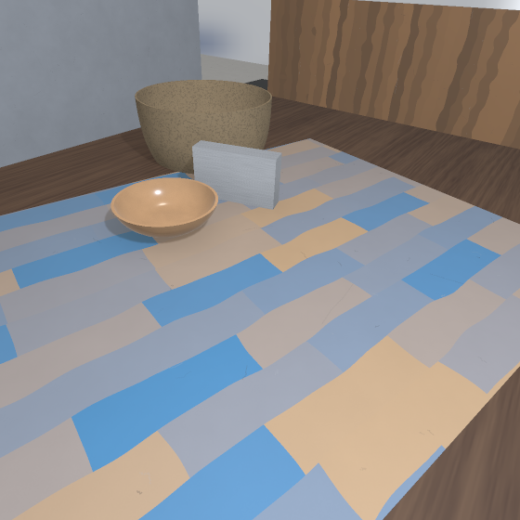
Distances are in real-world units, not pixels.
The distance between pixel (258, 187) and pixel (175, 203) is 3.9 inches.
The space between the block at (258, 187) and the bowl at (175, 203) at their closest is 0.8 inches.
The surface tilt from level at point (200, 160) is 90 degrees.
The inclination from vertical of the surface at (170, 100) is 3 degrees.
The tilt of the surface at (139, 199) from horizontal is 51 degrees.
